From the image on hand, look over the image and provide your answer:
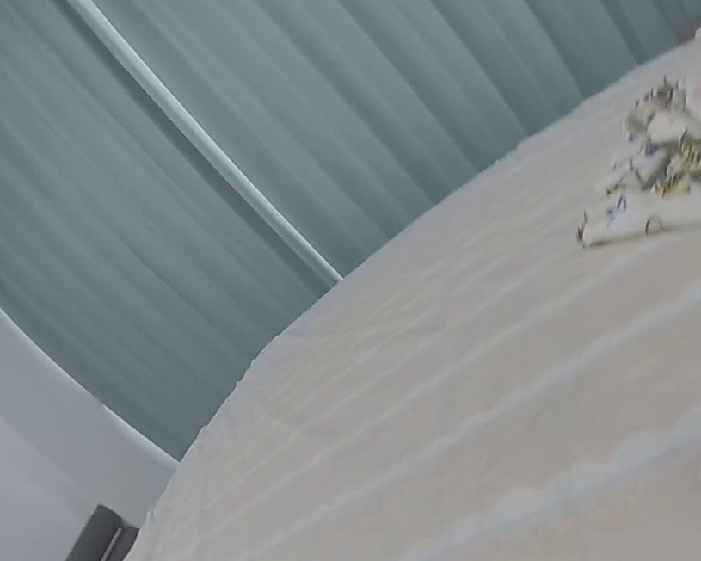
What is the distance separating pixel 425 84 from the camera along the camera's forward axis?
4.735 ft

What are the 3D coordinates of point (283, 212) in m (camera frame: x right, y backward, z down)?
(-0.245, -1.747, -0.248)

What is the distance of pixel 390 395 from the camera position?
1.201 feet

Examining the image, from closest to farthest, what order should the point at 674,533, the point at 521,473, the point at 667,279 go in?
the point at 674,533
the point at 521,473
the point at 667,279

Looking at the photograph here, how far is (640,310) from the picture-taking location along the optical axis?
0.199m

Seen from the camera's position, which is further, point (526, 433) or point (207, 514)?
point (207, 514)

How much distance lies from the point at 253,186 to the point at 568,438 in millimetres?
1678

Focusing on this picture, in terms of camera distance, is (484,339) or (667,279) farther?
(484,339)

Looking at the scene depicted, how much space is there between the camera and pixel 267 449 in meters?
0.549

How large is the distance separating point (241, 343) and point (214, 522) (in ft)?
5.160

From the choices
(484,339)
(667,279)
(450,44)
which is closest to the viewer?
(667,279)

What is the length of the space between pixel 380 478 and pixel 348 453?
7.3 cm

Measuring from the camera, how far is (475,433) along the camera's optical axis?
22.5 centimetres

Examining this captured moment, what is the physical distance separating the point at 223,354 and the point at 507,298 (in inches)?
75.69

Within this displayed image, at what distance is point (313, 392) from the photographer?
1.893 ft

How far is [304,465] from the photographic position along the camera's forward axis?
1.300 feet

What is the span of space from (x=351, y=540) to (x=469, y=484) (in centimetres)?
9.2

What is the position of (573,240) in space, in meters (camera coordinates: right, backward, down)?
(0.175, -0.342, -0.041)

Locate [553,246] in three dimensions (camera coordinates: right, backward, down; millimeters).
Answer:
(167, -362, -36)

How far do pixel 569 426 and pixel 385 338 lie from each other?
1.128ft

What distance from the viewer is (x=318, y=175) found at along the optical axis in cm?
165.9

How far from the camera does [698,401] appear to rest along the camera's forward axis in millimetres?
125

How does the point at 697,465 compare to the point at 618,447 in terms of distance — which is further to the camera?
the point at 618,447
